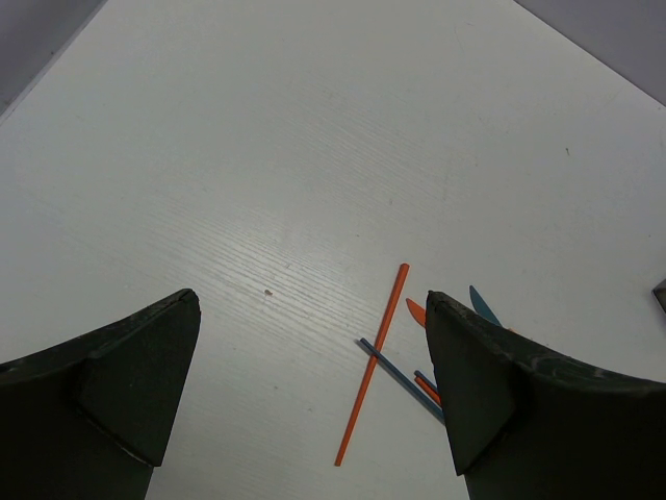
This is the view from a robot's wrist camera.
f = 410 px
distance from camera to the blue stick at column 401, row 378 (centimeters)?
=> 36.8 cm.
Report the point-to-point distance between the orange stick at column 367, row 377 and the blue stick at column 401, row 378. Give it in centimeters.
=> 3.2 cm.
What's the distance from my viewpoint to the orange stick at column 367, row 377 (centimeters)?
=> 36.1 cm.
